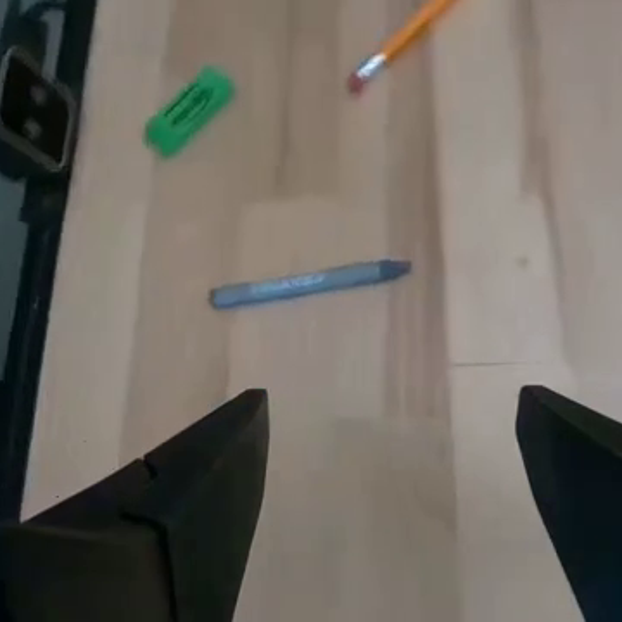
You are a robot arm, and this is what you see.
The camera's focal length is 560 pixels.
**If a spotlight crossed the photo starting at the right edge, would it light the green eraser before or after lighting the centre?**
after

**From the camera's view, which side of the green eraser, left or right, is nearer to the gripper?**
right

